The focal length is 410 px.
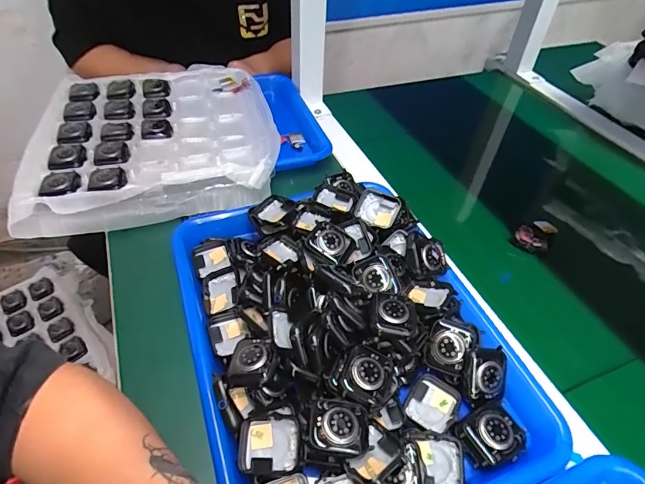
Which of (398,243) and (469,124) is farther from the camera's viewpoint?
(469,124)

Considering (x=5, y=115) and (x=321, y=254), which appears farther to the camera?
(x=5, y=115)

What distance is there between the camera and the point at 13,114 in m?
1.126

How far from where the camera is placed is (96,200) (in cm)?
43.2

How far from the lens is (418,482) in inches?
10.68

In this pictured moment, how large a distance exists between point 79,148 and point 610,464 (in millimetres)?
596

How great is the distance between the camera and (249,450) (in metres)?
0.286

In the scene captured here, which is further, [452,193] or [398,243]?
[452,193]

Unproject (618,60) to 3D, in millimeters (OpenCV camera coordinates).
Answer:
(451, -276, 625)

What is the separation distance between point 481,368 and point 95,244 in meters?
0.794

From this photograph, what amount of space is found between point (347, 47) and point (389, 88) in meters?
0.525

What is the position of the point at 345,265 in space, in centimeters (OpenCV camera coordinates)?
(2.1, 2.1, 37.7)

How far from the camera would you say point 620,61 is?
0.624m

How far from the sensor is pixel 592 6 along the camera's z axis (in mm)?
1463

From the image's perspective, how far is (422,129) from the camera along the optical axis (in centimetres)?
86.6

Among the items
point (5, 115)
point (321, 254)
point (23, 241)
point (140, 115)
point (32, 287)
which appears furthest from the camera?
point (23, 241)

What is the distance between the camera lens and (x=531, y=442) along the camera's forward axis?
30.3cm

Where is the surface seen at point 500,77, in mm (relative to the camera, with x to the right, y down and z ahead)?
(354, -326, 818)

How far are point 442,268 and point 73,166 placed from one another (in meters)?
0.421

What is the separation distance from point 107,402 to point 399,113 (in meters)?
0.712

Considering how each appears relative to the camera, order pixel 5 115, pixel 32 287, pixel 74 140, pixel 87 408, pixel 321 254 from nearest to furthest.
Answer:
pixel 87 408 < pixel 321 254 < pixel 74 140 < pixel 32 287 < pixel 5 115

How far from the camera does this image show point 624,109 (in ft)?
2.068

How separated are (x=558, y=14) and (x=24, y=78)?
65.68 inches
